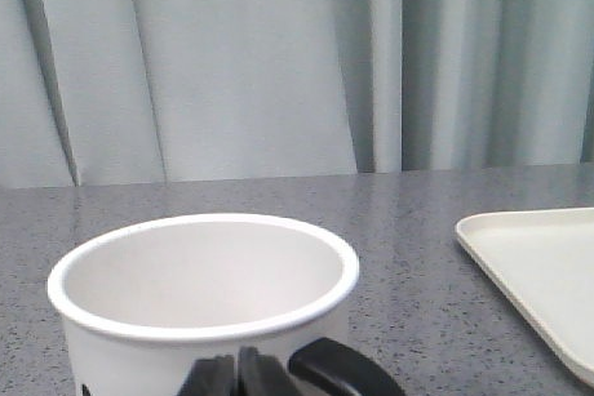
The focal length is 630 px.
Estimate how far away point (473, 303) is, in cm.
34.9
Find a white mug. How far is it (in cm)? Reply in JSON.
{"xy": [158, 296], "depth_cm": 23.9}
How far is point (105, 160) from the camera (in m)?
0.62
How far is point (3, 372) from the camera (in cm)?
30.9
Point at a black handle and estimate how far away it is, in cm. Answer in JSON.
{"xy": [332, 366], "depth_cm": 16.0}
